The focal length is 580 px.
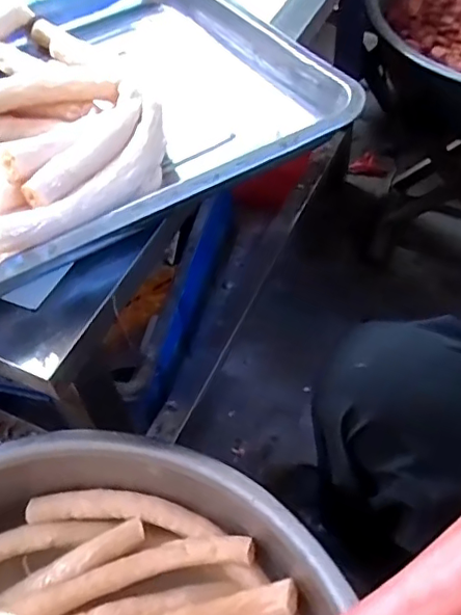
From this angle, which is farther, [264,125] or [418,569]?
[264,125]

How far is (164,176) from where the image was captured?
0.424 metres

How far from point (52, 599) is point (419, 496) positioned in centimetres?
28.2

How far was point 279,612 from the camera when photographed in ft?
1.353

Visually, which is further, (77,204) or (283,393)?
(283,393)

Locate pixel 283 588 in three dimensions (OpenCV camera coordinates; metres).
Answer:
(0.039, 0.204, 0.420)

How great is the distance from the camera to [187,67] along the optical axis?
1.782 ft

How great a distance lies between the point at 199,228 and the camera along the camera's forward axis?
781mm

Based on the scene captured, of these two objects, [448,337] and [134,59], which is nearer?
[448,337]

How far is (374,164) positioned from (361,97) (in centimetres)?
82.1

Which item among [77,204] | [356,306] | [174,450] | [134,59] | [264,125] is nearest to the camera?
[77,204]

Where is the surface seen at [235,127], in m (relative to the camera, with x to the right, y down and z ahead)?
(0.004, -0.165, 0.527)

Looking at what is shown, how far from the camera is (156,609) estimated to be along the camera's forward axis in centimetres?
43.1

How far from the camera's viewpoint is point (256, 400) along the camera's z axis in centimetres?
89.0

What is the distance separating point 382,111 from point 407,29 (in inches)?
15.66

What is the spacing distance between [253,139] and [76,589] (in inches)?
15.53

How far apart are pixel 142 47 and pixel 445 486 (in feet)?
1.530

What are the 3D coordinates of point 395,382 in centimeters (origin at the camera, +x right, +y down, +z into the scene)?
(9.6, 4.4, 33.6)

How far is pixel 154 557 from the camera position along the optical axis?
0.442 meters

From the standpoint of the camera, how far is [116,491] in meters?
0.475

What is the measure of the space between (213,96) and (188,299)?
14.49 inches

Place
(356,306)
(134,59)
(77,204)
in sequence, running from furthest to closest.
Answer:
(356,306) → (134,59) → (77,204)

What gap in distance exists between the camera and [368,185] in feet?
3.894
